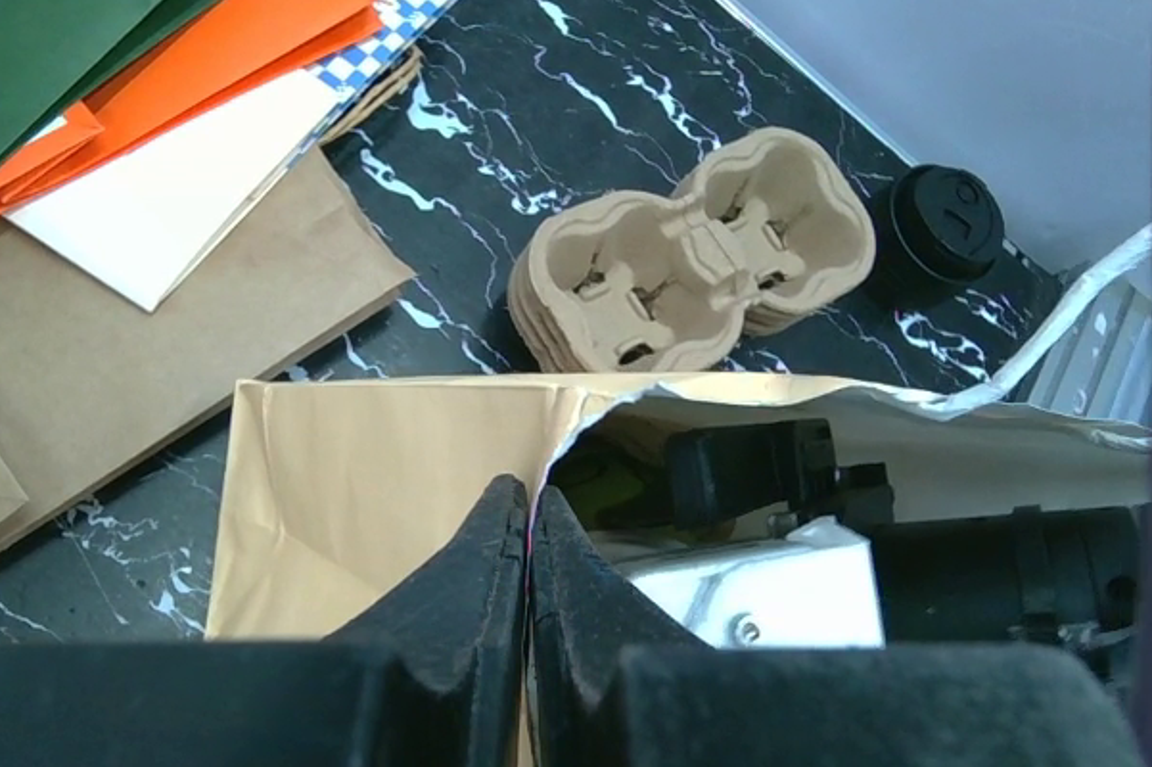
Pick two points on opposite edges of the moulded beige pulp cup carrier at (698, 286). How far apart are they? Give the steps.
True size ≈ 9.3 cm
Edge pixels: (661, 196), (726, 354)
Size in pixels = √((726 - 661)² + (354 - 196)²) = 171 px
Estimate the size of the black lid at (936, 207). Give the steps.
True size ≈ 7.9 cm
Edge pixels: (905, 176), (991, 263)
Size in pixels = √((991 - 905)² + (263 - 176)²) = 122 px
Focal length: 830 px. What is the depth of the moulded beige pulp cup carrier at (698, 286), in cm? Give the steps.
Depth = focal length × true size / size in pixels = 830 × 9.3 / 171 = 45.1 cm
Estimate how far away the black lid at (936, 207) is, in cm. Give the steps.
Depth = focal length × true size / size in pixels = 830 × 7.9 / 122 = 53.7 cm
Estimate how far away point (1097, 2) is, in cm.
52.1
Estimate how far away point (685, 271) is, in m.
0.45
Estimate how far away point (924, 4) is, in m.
0.58
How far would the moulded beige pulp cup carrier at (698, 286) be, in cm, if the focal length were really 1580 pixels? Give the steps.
Depth = focal length × true size / size in pixels = 1580 × 9.3 / 171 = 85.9 cm
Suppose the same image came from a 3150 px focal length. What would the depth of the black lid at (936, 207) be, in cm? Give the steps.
Depth = focal length × true size / size in pixels = 3150 × 7.9 / 122 = 204.0 cm
